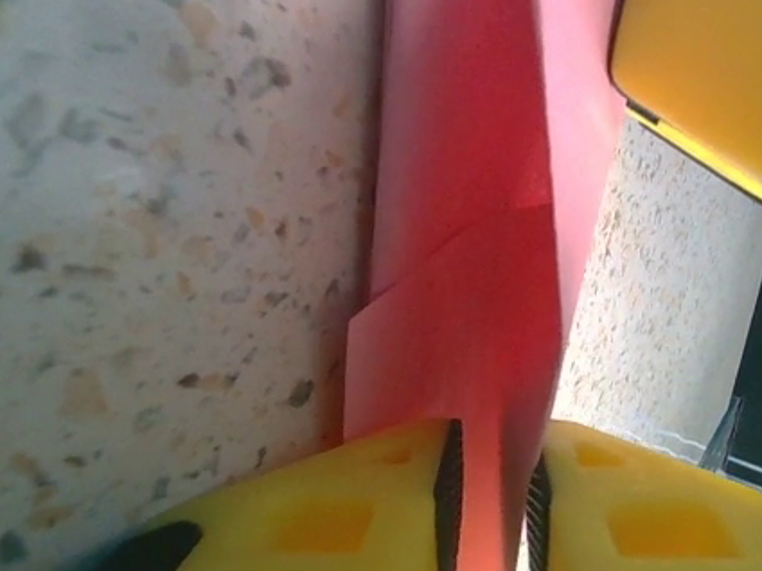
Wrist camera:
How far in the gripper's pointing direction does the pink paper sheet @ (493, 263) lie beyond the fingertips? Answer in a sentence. The fingertips would draw level with the pink paper sheet @ (493, 263) after a forward move of 0.2 in.
